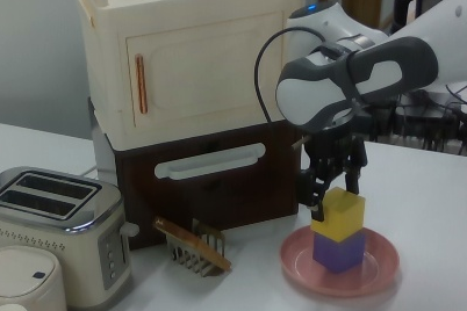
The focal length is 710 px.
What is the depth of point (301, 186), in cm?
112.9
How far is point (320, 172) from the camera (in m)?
1.128
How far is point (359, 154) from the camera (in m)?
1.180
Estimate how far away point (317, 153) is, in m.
1.114
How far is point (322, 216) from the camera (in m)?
1.163
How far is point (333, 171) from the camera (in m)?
1.134
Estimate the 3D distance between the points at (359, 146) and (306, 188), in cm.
13.1
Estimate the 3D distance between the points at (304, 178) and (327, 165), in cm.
4.7
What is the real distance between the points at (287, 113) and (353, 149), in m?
0.264
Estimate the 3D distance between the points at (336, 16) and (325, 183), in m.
0.272
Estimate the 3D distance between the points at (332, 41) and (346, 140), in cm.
17.8
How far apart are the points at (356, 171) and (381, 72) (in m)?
0.389
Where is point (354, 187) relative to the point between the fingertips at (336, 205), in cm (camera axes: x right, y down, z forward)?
3.3, -3.2, 0.6
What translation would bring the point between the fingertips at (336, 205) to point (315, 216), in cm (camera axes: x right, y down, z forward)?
-4.4, 1.7, -3.5
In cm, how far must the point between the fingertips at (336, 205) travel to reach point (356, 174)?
6.2
